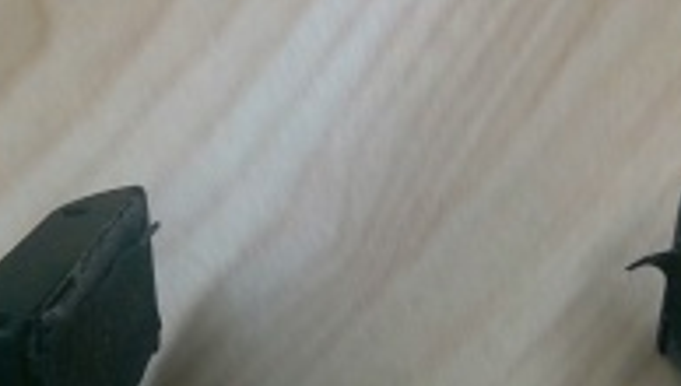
Query: Could you figure out which of the spot at x=43, y=345 and the spot at x=317, y=156 is farther away? Return JSON.
Result: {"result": "spot at x=317, y=156"}
Query: Estimate how far from the lens the spot at x=222, y=100 is. [cm] Roughly is fine. Return JSON.
Result: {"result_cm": 13}
Query: Please tell me the depth of the spot at x=170, y=22 as seen from the camera. [cm] Roughly is fine. Return JSON.
Result: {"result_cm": 14}
Query: The spot at x=233, y=96 is how far from the camera (cm)? Roughly is fine. Return JSON.
Result: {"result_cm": 13}
Query: How far does the spot at x=503, y=50 lie from the point of view of this shot (cm)? Roughly is fine. Return JSON.
Result: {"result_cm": 13}
